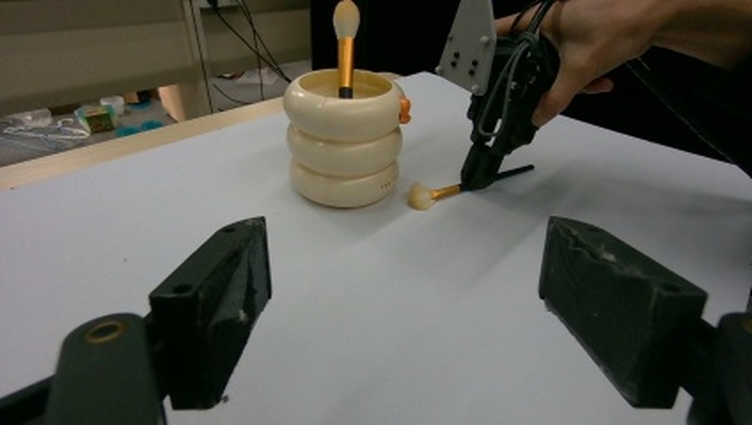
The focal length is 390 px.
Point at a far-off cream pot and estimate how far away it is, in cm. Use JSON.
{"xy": [343, 130], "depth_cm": 29.3}
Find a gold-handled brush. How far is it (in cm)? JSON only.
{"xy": [346, 36], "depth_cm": 33.9}
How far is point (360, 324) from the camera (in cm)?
24.5
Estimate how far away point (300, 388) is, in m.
0.209
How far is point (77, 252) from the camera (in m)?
0.283
